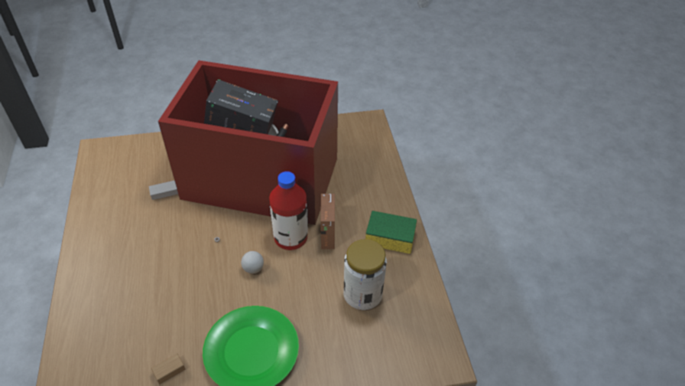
<question>Please report the distance between the lens and the box near (239, 109).</question>
<answer>112.5cm.</answer>
<question>How far back from the lens is the jar near (364, 274)?</question>
<answer>100.0cm.</answer>
<question>Straight-line distance, the block near (163, 190) to the plate near (251, 348)?</question>
<answer>42.3cm.</answer>
<question>What's the depth to the plate near (251, 348)?</question>
<answer>102.5cm.</answer>
